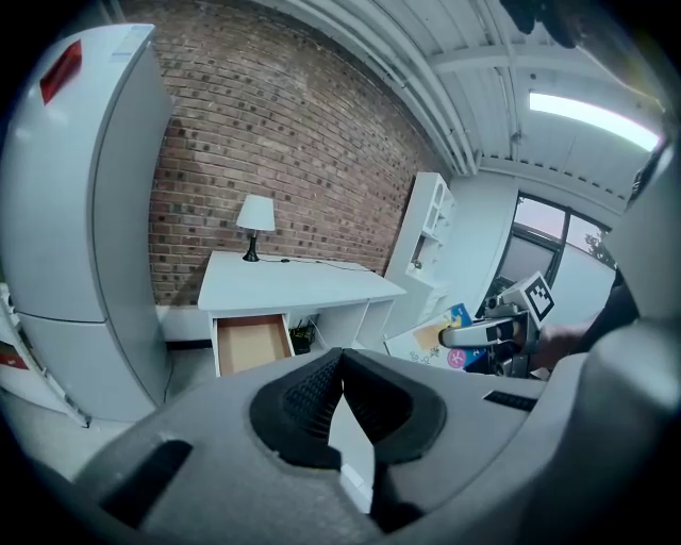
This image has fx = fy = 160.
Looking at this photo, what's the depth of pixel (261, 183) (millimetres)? 880
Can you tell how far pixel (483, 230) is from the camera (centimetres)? 202.2
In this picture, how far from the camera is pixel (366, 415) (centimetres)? 7.1
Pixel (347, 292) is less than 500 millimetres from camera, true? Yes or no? No.
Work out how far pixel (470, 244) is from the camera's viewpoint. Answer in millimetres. 2153
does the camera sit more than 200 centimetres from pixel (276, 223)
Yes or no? No.
